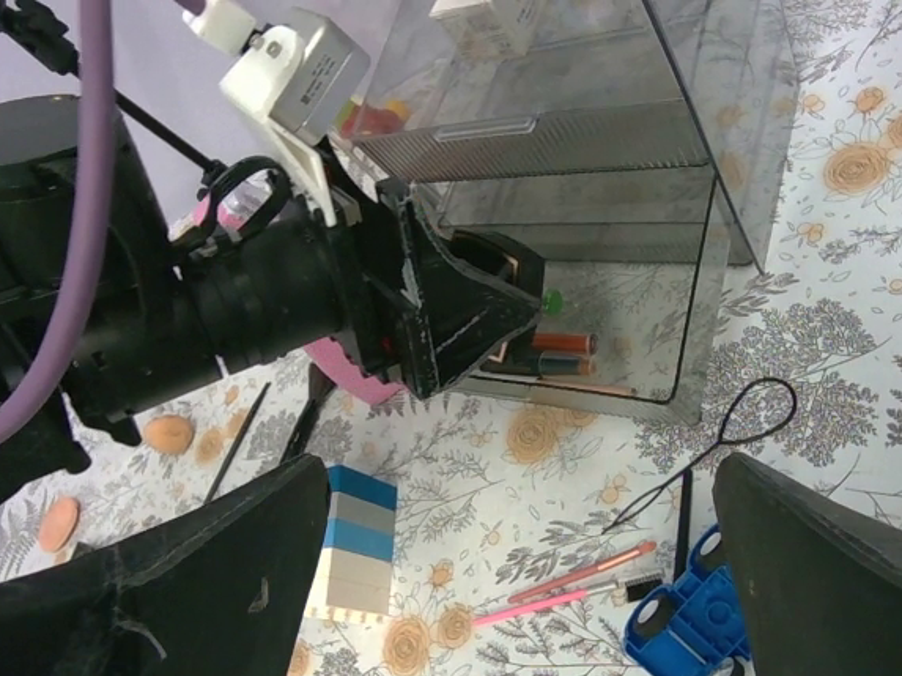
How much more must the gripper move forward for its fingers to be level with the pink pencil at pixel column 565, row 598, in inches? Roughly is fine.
about 4 inches
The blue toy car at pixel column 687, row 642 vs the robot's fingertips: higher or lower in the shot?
lower
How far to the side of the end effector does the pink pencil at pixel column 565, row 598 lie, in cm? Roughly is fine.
3 centimeters right
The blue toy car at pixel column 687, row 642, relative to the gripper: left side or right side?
right
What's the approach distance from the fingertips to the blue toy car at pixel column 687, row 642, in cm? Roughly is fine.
about 4 centimeters
